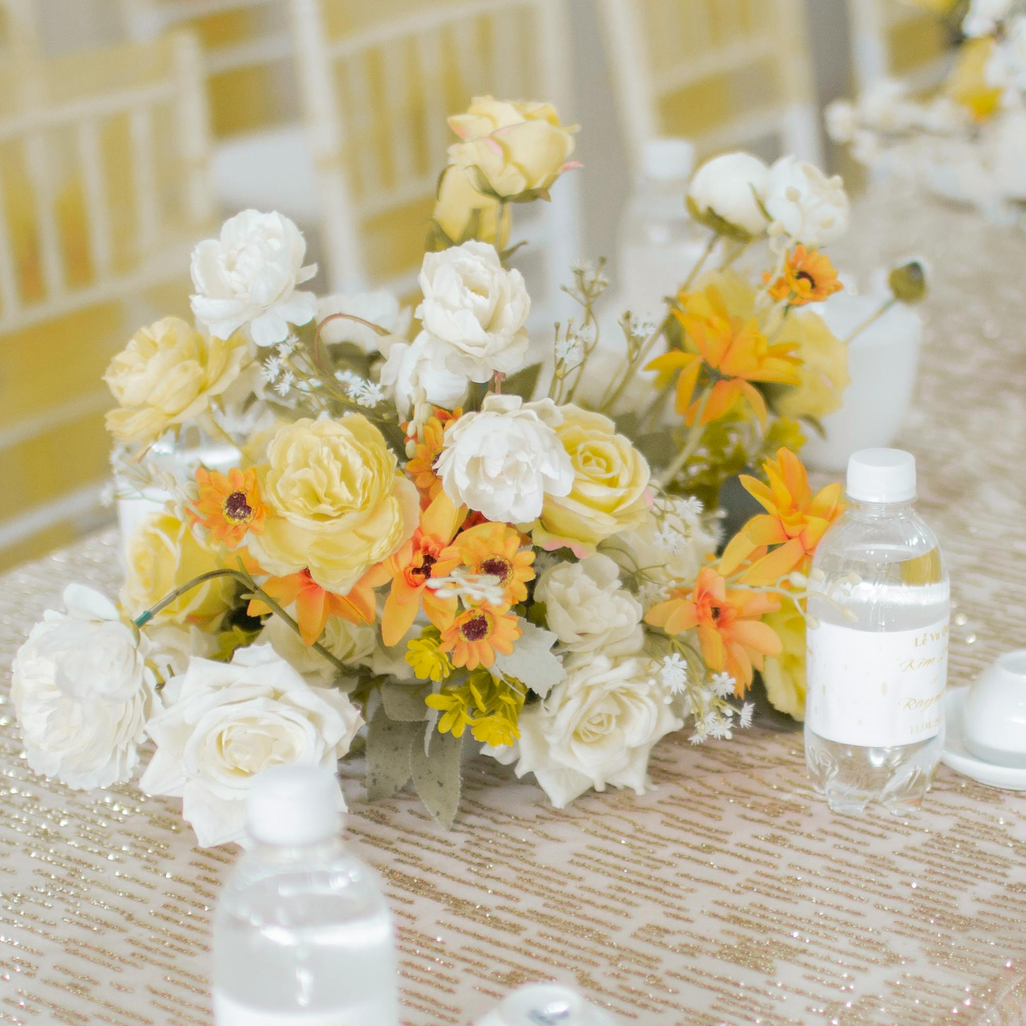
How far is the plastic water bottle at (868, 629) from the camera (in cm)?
110.6
